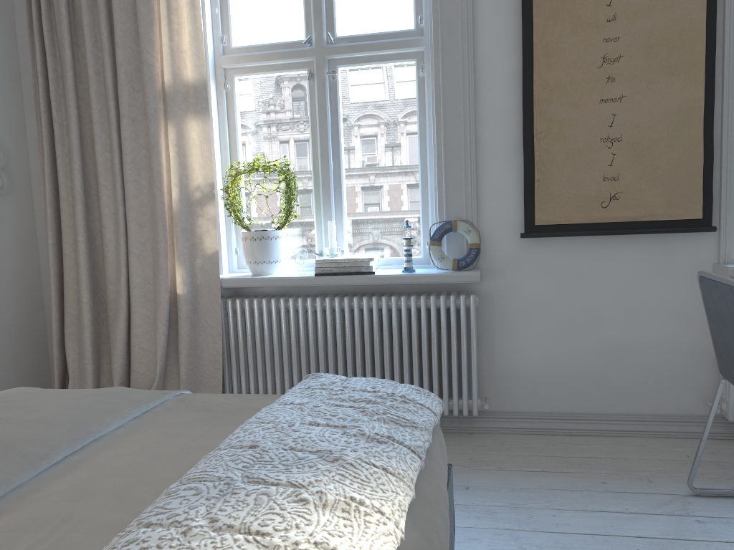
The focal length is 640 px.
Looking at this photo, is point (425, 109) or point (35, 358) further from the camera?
point (35, 358)

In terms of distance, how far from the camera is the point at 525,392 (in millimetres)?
2907

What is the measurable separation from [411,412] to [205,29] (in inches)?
91.3

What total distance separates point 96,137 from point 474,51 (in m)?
1.74

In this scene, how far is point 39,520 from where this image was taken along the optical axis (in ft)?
3.31

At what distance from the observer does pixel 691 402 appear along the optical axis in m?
2.77

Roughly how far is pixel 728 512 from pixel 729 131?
4.91ft

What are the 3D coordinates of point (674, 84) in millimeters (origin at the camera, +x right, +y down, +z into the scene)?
(1257, -825, 2596)

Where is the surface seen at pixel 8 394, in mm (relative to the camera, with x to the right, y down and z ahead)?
(-969, 293, 1716)

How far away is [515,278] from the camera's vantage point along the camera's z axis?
2.85 meters

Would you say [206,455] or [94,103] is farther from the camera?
[94,103]

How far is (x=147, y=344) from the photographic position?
294cm

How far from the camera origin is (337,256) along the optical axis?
9.58ft

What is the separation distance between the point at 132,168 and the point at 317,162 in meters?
0.84

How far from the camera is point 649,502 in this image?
2169mm

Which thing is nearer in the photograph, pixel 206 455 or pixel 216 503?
pixel 216 503

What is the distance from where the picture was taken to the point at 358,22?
2.97 m

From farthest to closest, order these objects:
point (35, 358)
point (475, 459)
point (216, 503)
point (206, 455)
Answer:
point (35, 358) > point (475, 459) > point (206, 455) > point (216, 503)

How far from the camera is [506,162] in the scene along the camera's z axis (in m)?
2.80

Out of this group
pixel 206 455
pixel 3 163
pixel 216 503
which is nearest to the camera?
pixel 216 503

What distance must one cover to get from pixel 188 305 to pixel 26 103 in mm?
1401

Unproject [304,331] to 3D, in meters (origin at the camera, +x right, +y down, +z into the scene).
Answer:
(-0.29, 0.21, 2.96)

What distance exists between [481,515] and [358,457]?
3.88 ft
